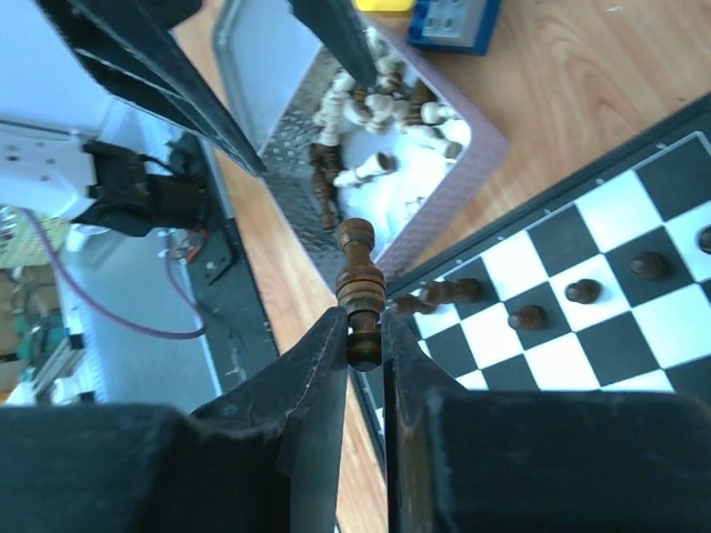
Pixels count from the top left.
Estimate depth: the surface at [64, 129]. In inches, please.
About 32.6 in
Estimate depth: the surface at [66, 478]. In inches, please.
About 1.3 in
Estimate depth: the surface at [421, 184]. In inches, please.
About 15.0 in
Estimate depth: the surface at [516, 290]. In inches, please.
About 12.1 in
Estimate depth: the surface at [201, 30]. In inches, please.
About 24.3 in
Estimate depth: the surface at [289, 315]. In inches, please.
About 19.7 in
